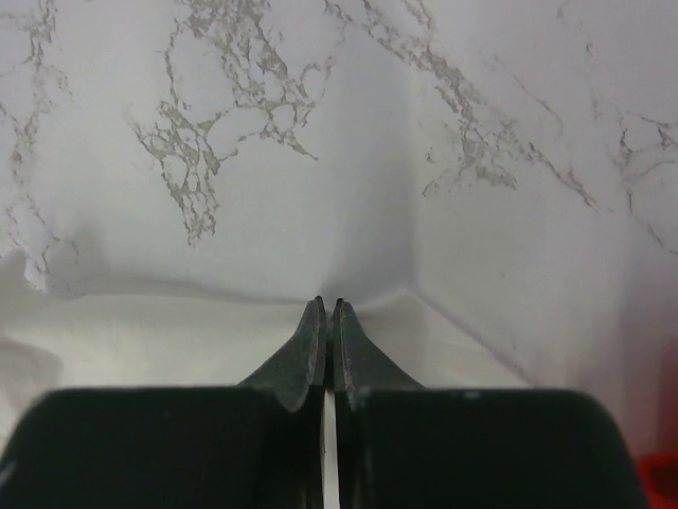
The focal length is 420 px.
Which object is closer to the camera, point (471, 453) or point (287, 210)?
point (471, 453)

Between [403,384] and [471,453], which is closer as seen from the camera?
[471,453]

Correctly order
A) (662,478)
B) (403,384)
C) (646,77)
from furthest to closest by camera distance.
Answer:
(646,77), (662,478), (403,384)

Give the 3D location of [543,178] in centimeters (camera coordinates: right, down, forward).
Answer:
(7.4, -2.7, 14.7)

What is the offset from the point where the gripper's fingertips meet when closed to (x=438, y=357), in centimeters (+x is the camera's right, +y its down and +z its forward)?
(4.0, 1.8, 0.6)

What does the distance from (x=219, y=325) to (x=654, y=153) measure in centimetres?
16.9

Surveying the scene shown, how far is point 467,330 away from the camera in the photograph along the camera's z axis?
0.503ft

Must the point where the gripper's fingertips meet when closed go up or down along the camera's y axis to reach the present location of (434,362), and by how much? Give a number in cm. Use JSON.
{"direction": "down", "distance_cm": 1.9}

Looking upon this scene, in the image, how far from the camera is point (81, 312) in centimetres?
16.0

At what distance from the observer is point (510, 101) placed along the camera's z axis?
0.477 ft

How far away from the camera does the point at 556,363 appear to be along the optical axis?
153mm

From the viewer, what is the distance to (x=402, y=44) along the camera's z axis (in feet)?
0.477

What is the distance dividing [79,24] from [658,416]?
0.847 feet

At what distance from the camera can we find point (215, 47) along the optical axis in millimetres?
149

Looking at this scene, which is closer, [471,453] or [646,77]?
[471,453]

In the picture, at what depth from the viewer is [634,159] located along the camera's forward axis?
14.5cm

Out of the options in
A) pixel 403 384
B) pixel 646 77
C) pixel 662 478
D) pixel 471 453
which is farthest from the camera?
pixel 646 77

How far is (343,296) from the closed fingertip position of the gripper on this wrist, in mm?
9

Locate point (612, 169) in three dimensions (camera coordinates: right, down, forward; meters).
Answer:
(0.098, -0.031, 0.146)

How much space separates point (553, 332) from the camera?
152 mm

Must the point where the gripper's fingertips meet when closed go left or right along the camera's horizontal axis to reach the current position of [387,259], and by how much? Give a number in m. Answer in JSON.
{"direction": "right", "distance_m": 0.020}

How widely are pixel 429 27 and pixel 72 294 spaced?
16.7 centimetres

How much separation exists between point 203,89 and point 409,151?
3.08 inches

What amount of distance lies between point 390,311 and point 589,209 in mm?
80

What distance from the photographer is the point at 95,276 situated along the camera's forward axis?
159 mm

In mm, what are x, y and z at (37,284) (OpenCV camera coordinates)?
(-117, 11, 160)

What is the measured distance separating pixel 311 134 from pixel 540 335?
112 mm
